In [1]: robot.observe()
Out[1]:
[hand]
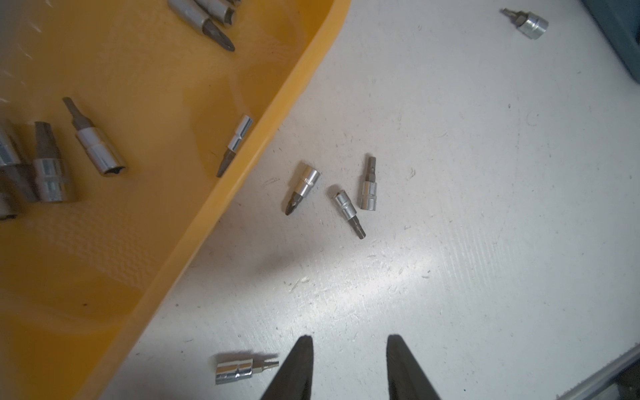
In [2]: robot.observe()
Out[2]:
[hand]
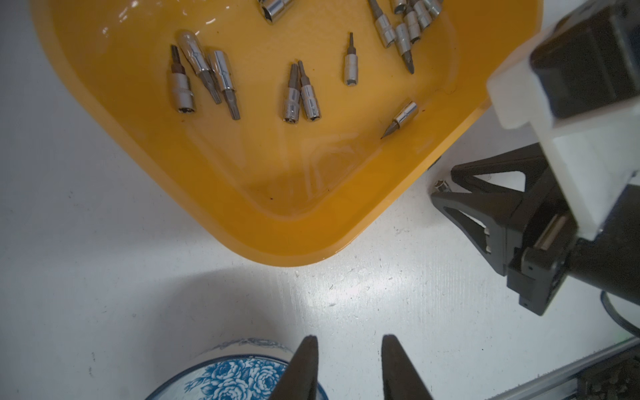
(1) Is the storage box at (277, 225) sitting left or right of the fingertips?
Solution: The side of the gripper that the storage box at (277, 225) is on is the left.
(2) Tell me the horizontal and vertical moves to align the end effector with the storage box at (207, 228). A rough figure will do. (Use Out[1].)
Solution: Pointing the fingers straight at the storage box at (207, 228) calls for a shift of 0.04 metres left and 0.04 metres up.
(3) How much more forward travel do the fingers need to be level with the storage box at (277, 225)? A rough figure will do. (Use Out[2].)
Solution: The forward offset of the storage box at (277, 225) from the gripper's fingertips along the approach axis is 0.08 metres.
